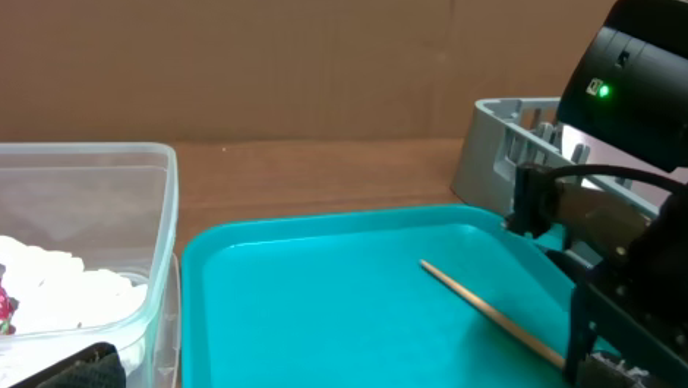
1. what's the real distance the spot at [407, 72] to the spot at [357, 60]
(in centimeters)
7.0 centimeters
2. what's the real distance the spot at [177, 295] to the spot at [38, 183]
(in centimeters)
11.8 centimeters
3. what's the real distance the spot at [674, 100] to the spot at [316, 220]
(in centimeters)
29.5 centimeters
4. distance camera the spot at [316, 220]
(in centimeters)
42.9 centimeters
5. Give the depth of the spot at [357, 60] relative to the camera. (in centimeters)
59.8 centimeters
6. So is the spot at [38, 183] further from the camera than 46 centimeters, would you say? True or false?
false
